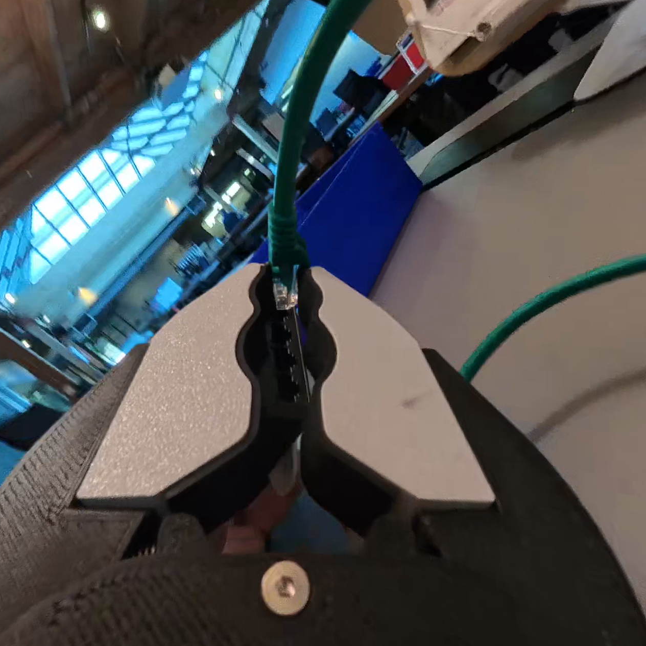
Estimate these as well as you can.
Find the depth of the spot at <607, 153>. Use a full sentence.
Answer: The spot at <607, 153> appears at a camera distance of 28.0 cm.
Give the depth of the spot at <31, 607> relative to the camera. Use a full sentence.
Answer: From the viewpoint of this photo, the spot at <31, 607> is 5.0 cm away.
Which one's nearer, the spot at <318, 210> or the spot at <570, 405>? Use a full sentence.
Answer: Depth-wise, of the spot at <318, 210> and the spot at <570, 405>, the nearer is the spot at <570, 405>.
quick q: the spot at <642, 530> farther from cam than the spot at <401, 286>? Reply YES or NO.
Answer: NO.
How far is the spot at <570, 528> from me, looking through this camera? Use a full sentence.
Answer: The spot at <570, 528> has a depth from the camera of 6.6 cm.
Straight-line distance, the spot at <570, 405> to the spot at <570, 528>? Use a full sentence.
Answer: The direct distance between the spot at <570, 405> and the spot at <570, 528> works out to 13.1 cm.
